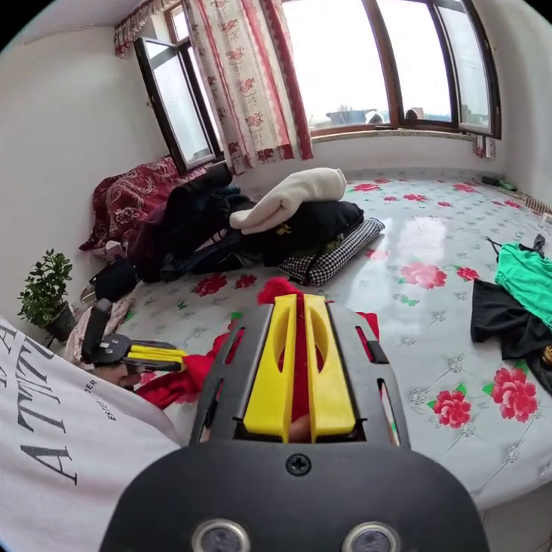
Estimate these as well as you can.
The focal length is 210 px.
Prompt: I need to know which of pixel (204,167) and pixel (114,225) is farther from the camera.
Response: pixel (204,167)

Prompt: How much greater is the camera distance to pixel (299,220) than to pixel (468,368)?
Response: about 0.31m

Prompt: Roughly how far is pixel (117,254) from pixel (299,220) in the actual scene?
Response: about 1.27m

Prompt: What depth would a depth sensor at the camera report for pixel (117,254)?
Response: about 1.19m

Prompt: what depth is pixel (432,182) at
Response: about 1.23m

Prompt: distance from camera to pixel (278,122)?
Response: about 1.43m

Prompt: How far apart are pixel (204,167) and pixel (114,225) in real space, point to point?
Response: about 0.97m

